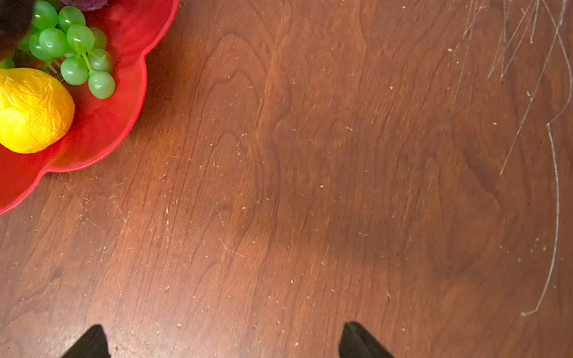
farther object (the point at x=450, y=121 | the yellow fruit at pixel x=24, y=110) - The point at x=450, y=121.
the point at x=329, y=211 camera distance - 21.5 centimeters.
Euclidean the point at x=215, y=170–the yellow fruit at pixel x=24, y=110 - 12.9 centimeters.
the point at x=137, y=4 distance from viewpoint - 20.6 centimeters.
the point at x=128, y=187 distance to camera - 20.4 centimeters.
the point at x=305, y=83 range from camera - 22.6 centimeters.
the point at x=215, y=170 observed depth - 21.2 centimeters.
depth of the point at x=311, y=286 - 20.7 centimeters.
